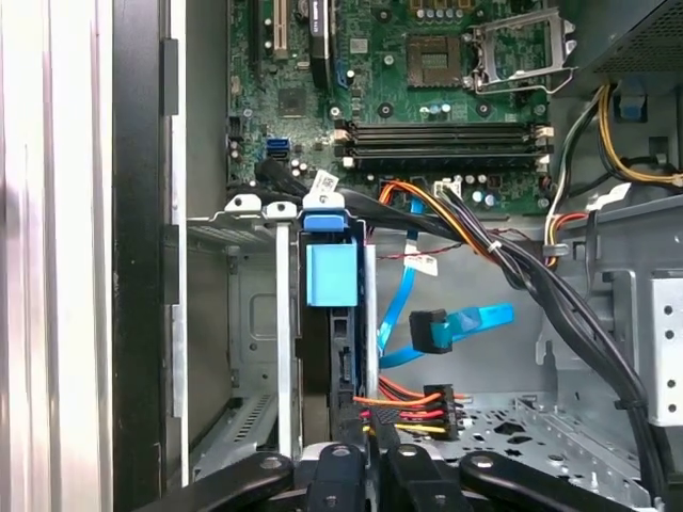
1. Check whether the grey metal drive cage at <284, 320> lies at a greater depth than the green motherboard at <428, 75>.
No
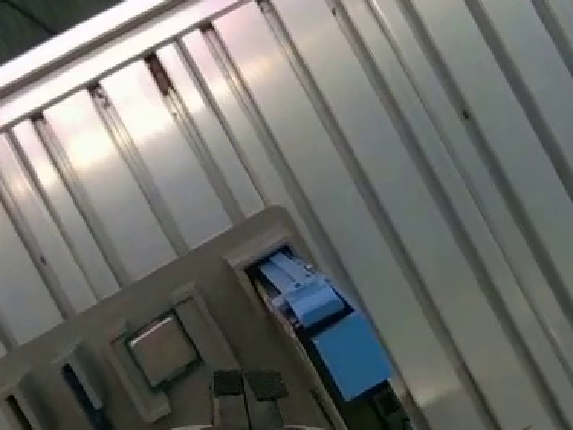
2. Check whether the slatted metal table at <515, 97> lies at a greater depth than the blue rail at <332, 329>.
Yes
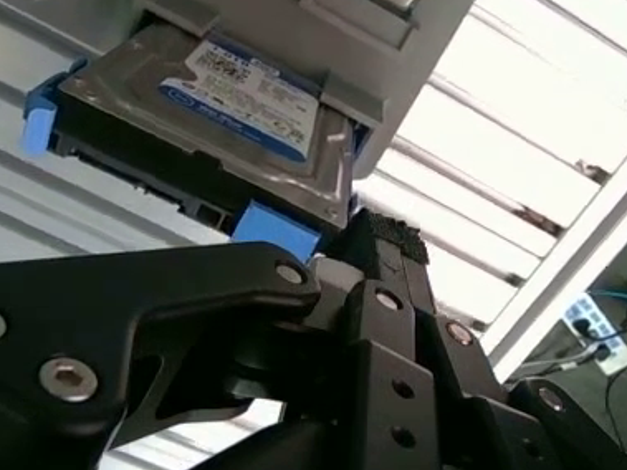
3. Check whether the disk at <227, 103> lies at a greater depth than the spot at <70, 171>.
No
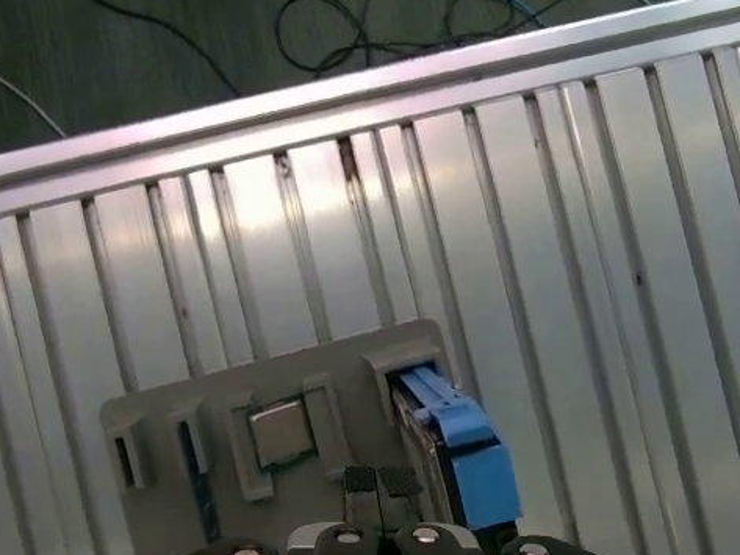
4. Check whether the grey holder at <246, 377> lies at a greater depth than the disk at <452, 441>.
Yes
